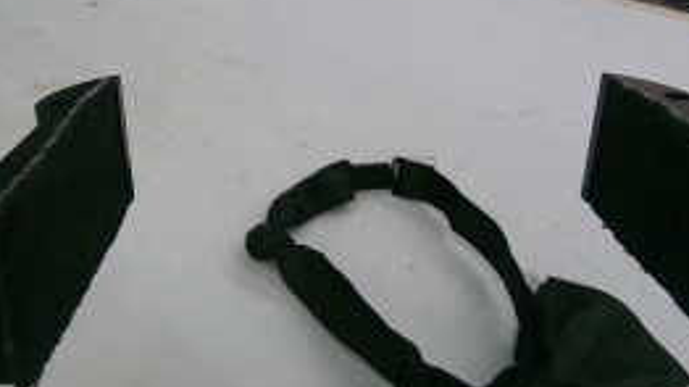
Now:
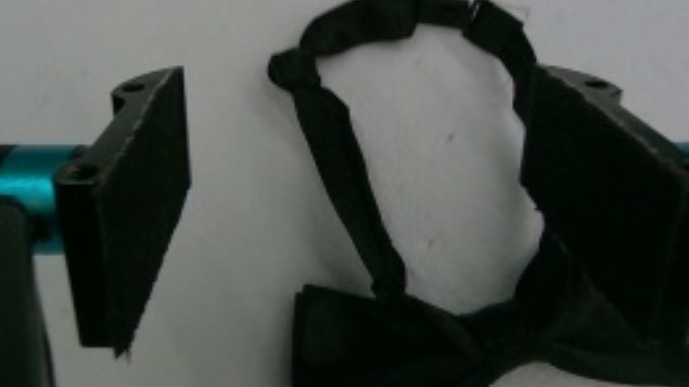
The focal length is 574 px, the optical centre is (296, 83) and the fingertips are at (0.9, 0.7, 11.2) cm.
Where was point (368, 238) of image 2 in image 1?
[376, 337]
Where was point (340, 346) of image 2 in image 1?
out of view
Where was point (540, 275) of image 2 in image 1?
[530, 332]
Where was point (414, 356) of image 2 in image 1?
out of view
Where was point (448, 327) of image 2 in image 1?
out of view
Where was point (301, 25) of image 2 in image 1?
[263, 209]
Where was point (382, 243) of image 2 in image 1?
[391, 334]
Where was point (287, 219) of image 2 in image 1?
[299, 366]
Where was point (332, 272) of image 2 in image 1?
out of view
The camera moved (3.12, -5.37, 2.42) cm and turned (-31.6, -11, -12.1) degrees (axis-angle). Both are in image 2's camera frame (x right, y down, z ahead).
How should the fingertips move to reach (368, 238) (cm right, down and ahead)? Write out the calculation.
In image 1: (376, 337)
Lens distortion: small
Corrected for the turn = (376, 337) rotated by (31.6, 11, 12.1) degrees = (462, 32)
Disparity in y = 32 - 238 = -206 px
Pixels from centre = 32 - 83 = -51 px
Depth = (focal length * move down - pixels from centre * move ahead) / disparity = (574 * (-5.37) - (-51) * 2.42) / (-206) = (-3082.38 - (-123.42)) / (-206) = -2958.96 / (-206) = 14.4 cm
Right of the camera = (x - centre x) * depth / focal length = (368 - 296) * 14.4 / 574 = 1.8 cm
Down from the camera = (y - centre y) * depth / focal length = (238 - 83) * 14.4 / 574 = 3.9 cm
From the fingertips = (right, down, depth) - fingertips = (1.8, 3.9, 14.4) - (0.9, 0.7, 11.2) = (0.9, 3.2, 3.2) cm
Is that point where the fingertips would close? no
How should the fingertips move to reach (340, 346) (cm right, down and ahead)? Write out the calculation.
In image 1: out of view, so can't triangulate
Depth ~ 14.0 cm
Right of the camera = (x - centre x) * depth / focal length = (340 - 296) * 14.0 / 574 = 1.1 cm
Down from the camera = (y - centre y) * depth / focal length = (346 - 83) * 14.0 / 574 = 6.4 cm
From the fingertips = (right, down, depth) - fingertips = (1.1, 6.4, 14.0) - (0.9, 0.7, 11.2) = (0.2, 5.7, 2.8) cm
Is that point where the fingertips would close? no
